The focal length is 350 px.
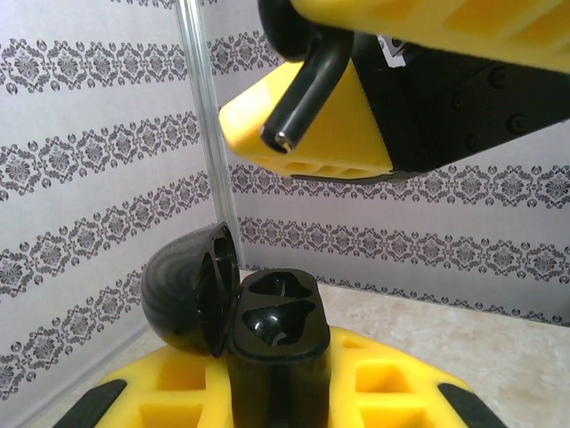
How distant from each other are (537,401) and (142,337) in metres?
0.609

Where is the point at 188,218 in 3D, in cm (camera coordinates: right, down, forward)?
(-20.3, 0.2, 78.7)

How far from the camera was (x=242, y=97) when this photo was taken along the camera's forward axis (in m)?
0.112

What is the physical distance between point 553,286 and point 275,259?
0.552 meters

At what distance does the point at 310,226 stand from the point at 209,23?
0.475m

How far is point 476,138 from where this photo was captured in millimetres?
119

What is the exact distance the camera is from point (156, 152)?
69.7 centimetres

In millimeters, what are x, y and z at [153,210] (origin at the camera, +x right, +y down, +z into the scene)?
(-252, -12, 703)

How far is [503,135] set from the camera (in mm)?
111

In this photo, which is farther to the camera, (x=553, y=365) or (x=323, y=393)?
(x=553, y=365)

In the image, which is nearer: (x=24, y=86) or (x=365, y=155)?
(x=365, y=155)

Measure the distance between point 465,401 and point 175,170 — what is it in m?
0.742

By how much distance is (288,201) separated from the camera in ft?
2.594

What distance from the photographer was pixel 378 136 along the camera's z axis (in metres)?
0.128

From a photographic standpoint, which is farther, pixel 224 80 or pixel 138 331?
pixel 224 80

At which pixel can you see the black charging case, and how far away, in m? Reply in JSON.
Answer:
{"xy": [275, 330], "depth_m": 0.076}

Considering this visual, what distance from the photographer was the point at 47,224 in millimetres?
530

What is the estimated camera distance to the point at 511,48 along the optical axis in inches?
2.23
